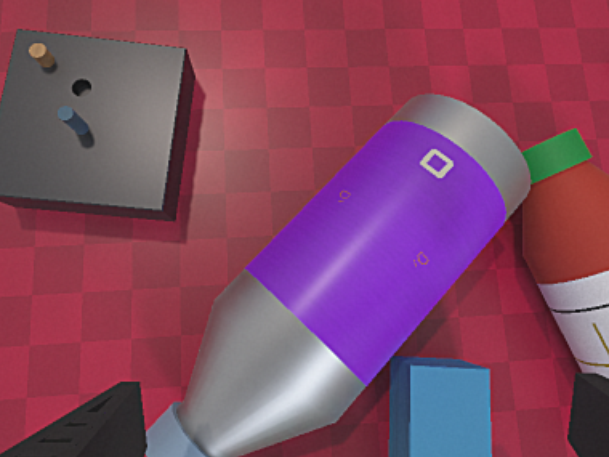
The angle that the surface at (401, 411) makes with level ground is 90 deg.
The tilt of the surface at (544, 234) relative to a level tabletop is 75 deg.
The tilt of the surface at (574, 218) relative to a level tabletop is 45 deg.
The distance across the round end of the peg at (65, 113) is 0.5 centimetres.
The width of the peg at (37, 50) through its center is 0.6 centimetres.
